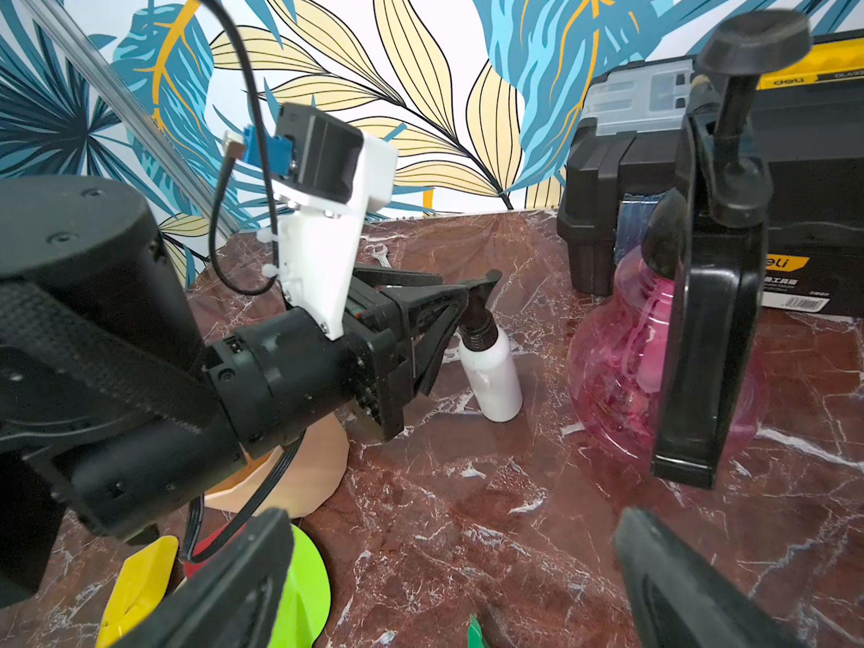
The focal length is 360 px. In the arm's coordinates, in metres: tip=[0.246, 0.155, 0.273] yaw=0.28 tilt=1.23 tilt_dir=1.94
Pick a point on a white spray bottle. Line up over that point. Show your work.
White spray bottle: at (490, 376)
Where the gripper would land: (541, 633)
Gap right in the picture ≈ -0.012 m
Gap up in the picture ≈ 0.163 m
Picture right, in the arm's axes = (cos(yaw), sin(yaw)) = (cos(0.28), sin(0.28)) = (0.961, 0.276)
Picture up, in the arm's axes = (-sin(yaw), cos(yaw)) = (-0.276, 0.961)
Move = gap right × picture right + gap up × picture up = -0.012 × (0.961, 0.276) + 0.163 × (-0.276, 0.961) = (-0.057, 0.153) m
Target = tip + move = (0.246, 0.155) + (-0.057, 0.153) = (0.189, 0.308) m
Length of the move = √((-0.057)² + 0.153²) = 0.163 m
Lined up already (within 0.02 m)? 0.163 ≥ 0.02, so no
